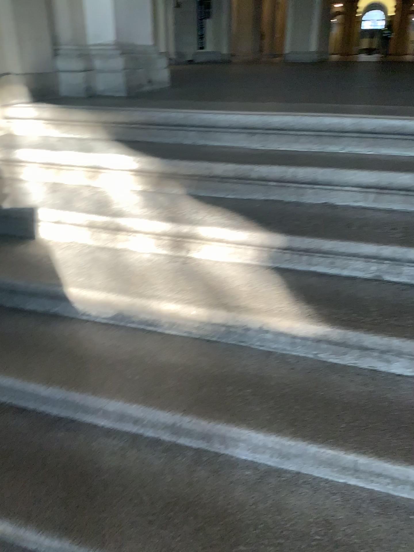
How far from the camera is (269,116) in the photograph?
2.01 m

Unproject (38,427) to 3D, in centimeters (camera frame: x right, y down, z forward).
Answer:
(-48, 45, 132)

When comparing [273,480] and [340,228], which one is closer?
[273,480]

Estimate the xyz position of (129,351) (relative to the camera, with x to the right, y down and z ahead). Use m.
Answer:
(-0.23, 0.25, 1.40)

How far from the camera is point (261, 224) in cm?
157

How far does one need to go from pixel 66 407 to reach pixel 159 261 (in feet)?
1.87

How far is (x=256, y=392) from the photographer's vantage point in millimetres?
1231

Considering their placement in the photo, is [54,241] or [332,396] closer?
[332,396]

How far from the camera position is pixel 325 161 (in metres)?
1.82

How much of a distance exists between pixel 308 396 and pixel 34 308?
3.25 feet

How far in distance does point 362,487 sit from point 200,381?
1.57ft

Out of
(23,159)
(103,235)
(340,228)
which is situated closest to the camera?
(340,228)

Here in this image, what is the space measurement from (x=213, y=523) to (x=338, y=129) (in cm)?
159

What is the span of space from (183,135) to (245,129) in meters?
0.29

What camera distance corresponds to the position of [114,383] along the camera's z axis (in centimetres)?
127

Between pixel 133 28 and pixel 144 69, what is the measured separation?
0.30 metres

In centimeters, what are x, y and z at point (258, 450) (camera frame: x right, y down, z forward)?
(13, 46, 117)

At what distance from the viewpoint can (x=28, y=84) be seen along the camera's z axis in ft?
7.95

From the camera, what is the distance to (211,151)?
1916 mm

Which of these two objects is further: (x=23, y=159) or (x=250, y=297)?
(x=23, y=159)

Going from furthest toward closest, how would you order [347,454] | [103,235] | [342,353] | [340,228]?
[103,235] > [340,228] > [342,353] > [347,454]

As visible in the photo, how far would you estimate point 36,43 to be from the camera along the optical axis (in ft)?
7.94

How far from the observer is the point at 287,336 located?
1.39 meters
